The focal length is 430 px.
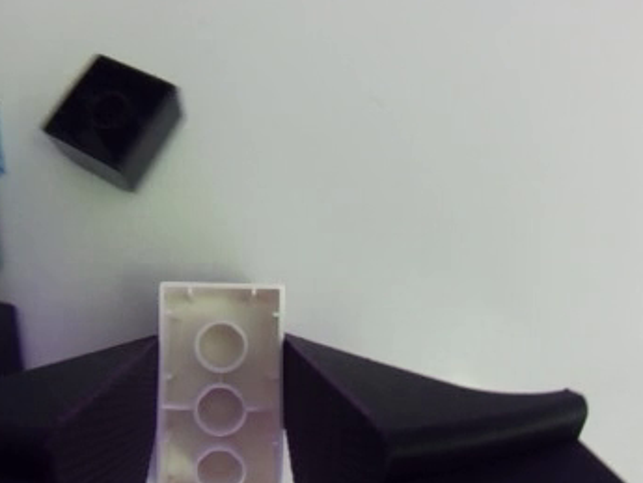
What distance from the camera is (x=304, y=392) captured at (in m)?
0.085

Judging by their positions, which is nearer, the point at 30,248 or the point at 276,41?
the point at 30,248

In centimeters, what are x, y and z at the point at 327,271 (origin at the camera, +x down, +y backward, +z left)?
(0.9, -13.3, -0.2)

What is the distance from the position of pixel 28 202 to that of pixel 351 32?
0.139m

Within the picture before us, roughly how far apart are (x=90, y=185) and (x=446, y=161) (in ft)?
0.413

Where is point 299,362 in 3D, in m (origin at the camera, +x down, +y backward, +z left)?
(0.026, -0.090, 0.004)

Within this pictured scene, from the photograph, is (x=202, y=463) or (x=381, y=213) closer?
(x=202, y=463)

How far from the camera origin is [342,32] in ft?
0.517

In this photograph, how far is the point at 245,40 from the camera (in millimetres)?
148

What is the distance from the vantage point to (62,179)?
12.2 centimetres

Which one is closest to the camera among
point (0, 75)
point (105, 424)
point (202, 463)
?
point (105, 424)

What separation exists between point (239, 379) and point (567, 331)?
5.08 inches

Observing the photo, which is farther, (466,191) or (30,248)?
(466,191)

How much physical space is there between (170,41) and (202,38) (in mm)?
12

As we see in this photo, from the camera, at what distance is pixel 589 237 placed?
16.1cm

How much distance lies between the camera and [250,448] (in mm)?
100

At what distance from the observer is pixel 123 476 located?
68 mm

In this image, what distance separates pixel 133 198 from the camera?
0.412 ft

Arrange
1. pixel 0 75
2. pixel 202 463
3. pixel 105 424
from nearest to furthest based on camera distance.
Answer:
pixel 105 424, pixel 202 463, pixel 0 75

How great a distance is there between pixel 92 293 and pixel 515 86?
0.190m

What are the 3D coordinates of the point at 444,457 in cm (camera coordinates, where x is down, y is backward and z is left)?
(2.4, -4.3, -1.5)

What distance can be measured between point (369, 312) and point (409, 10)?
0.434 feet

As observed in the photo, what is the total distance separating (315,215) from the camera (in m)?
0.137
